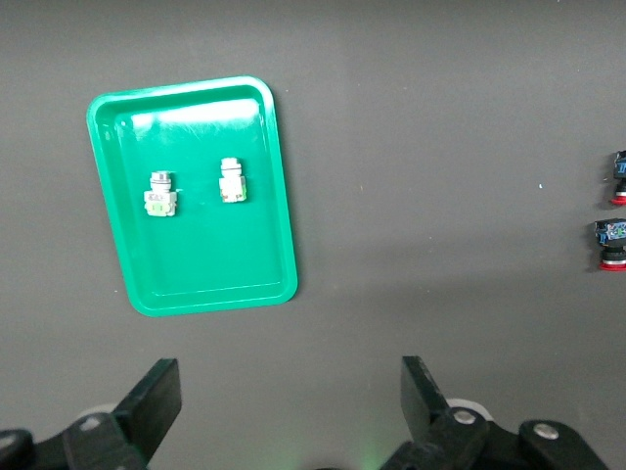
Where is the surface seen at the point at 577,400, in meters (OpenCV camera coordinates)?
(0.449, 0.278, 0.645)

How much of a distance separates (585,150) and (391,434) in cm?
55.4

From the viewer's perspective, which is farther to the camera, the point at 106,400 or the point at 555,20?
the point at 106,400

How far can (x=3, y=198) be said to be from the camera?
1.899ft

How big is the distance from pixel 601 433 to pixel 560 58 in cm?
62.6

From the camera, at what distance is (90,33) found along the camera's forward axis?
0.53m

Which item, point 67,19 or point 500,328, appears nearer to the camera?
point 67,19

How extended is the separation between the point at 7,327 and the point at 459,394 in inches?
30.31

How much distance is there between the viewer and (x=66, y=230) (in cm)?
58.9

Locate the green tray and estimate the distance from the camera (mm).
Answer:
(191, 264), 597 mm

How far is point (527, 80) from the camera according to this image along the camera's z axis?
0.53 meters

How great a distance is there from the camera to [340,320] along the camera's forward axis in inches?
24.28

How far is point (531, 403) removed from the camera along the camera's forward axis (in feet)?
2.12

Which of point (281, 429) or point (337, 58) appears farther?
point (281, 429)

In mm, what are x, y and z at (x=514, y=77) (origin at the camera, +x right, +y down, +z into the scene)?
(281, -228, 531)

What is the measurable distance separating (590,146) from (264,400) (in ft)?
2.13

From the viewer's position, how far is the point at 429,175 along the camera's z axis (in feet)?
1.85

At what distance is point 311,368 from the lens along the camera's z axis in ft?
2.09
